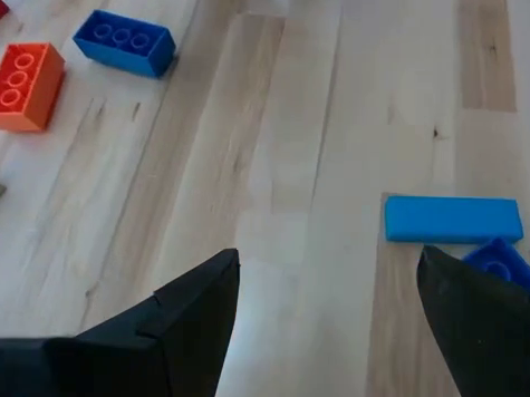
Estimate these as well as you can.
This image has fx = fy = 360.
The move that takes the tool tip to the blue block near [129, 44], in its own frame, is 13.2 centimetres to the left, 7.6 centimetres up and 19.4 centimetres forward.
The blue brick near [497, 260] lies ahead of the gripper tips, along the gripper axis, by 7.5 centimetres.
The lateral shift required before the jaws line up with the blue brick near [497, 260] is 9.9 centimetres to the right.
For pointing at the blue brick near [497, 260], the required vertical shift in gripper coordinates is down.
